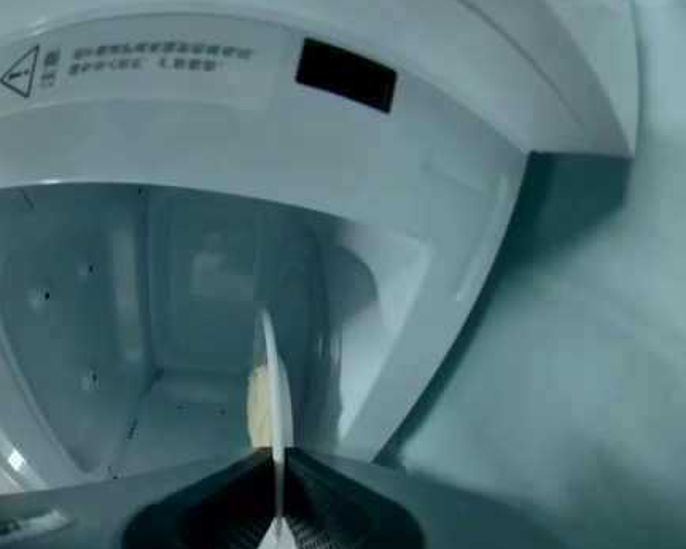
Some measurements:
Query: How far away from the viewer does the point at (277, 452) sit?
Result: 80 millimetres
Query: What's the z-distance of the point at (320, 543) from the camera?
Result: 54 millimetres
Query: distance from camera to the point at (180, 494)?
Result: 39 millimetres
Query: Farther one, the point at (276, 498) or the point at (67, 217)?
Result: The point at (67, 217)
Query: The point at (498, 412) vs the point at (196, 393): is the first one nearer the camera? (Y/N)
Result: Y
Query: Could you work out the distance between the point at (67, 217) and the point at (196, 393)?
Result: 274 millimetres
